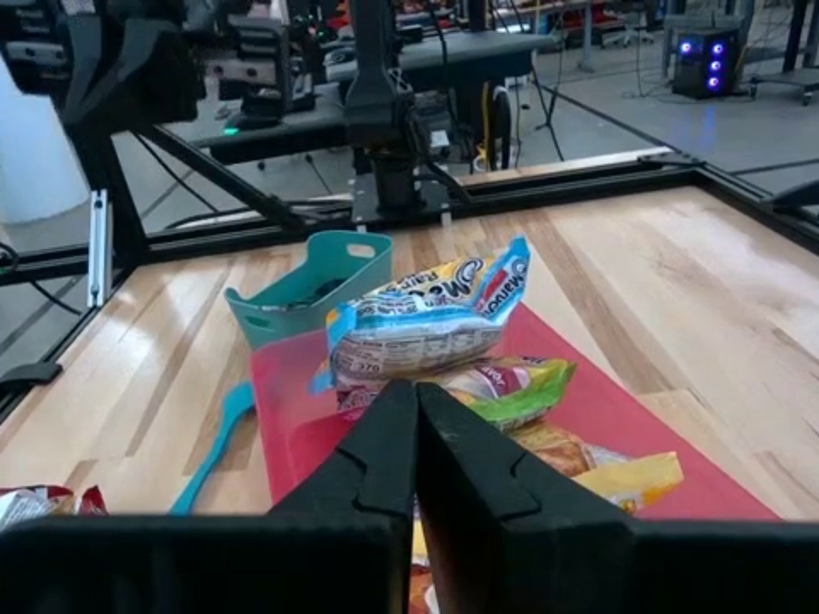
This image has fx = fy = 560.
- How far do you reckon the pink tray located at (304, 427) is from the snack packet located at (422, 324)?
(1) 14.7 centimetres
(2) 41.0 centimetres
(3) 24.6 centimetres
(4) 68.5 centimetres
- (1)
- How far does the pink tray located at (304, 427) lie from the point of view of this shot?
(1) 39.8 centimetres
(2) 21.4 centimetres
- (1)
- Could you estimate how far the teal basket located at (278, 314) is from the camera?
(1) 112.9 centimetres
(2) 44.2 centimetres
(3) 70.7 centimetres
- (2)
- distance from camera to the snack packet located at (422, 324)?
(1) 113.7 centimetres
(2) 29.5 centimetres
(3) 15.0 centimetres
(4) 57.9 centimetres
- (2)
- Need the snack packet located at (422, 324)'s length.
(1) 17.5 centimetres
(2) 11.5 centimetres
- (2)
